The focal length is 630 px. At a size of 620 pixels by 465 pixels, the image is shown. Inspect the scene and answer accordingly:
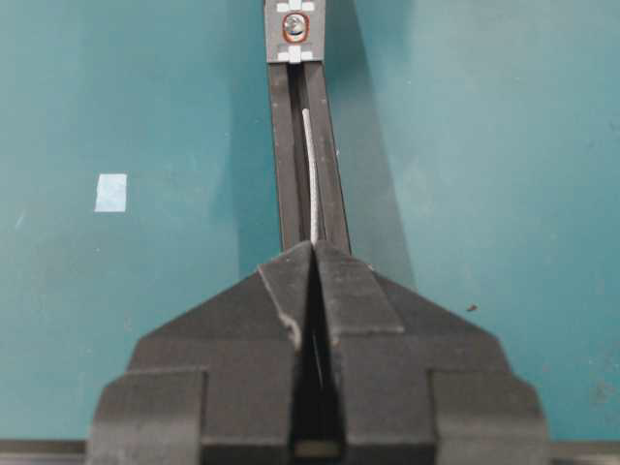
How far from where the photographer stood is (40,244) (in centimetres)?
21.9

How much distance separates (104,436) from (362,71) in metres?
0.230

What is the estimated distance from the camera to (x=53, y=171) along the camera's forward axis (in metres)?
0.237

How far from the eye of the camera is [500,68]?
285 millimetres

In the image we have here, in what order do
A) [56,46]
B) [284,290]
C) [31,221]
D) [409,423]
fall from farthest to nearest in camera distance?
[56,46] > [31,221] > [284,290] > [409,423]

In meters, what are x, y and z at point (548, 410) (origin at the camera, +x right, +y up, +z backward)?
(0.076, -0.053, -0.197)

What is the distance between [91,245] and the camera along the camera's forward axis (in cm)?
22.0

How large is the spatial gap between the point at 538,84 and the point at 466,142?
0.174 feet

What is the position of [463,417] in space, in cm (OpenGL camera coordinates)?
(1.9, -2.2, -7.8)

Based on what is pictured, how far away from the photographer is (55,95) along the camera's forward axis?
10.18 inches

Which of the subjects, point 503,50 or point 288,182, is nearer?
point 288,182

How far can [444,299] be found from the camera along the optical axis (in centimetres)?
21.7

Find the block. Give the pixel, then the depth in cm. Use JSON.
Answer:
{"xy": [295, 30], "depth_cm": 21.1}

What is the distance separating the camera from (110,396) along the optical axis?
8.0 cm

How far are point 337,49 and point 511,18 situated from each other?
0.091m

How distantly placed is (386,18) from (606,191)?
0.129m

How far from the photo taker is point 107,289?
212 mm

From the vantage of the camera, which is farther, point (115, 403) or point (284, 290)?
point (284, 290)

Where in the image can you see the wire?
(312, 184)
